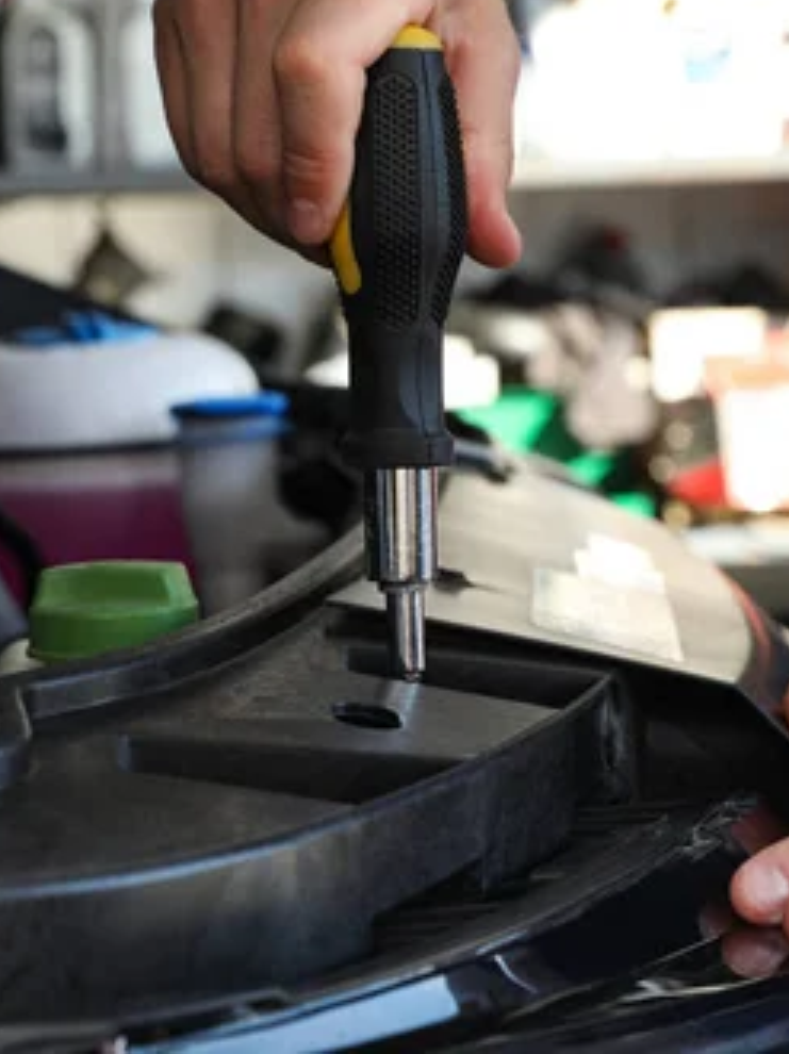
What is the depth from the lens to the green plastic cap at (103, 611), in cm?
68.1
